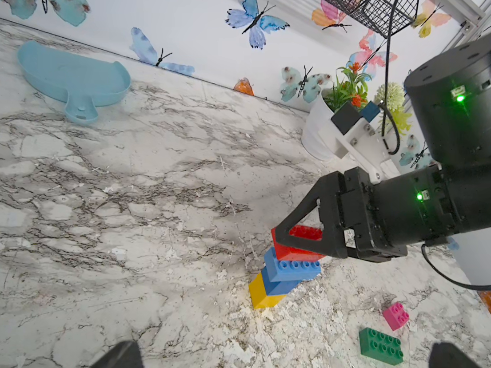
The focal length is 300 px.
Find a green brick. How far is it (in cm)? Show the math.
Position in the image: (381, 346)
Edge pixels: (359, 339), (402, 353)
Size in the image = sqrt((402 - 359)**2 + (353 - 339)**2) = 45 px
Physical size ~ 6.9 cm
Depth = focal length * physical size / size in the image = 300 * 6.9 / 45 = 46.0 cm
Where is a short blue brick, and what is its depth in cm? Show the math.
Position in the image: (283, 271)
Edge pixels: (264, 262), (314, 277)
Size in the image = sqrt((314 - 264)**2 + (277 - 262)**2) = 52 px
Physical size ~ 5.7 cm
Depth = focal length * physical size / size in the image = 300 * 5.7 / 52 = 32.9 cm
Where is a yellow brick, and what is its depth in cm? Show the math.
Position in the image: (262, 300)
Edge pixels: (249, 284), (274, 305)
Size in the image = sqrt((274 - 249)**2 + (305 - 284)**2) = 33 px
Physical size ~ 4.0 cm
Depth = focal length * physical size / size in the image = 300 * 4.0 / 33 = 36.4 cm
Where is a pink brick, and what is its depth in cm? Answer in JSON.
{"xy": [395, 315], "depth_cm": 48.5}
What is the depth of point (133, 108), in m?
0.508
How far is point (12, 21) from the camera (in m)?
0.515
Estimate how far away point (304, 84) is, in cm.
81.3
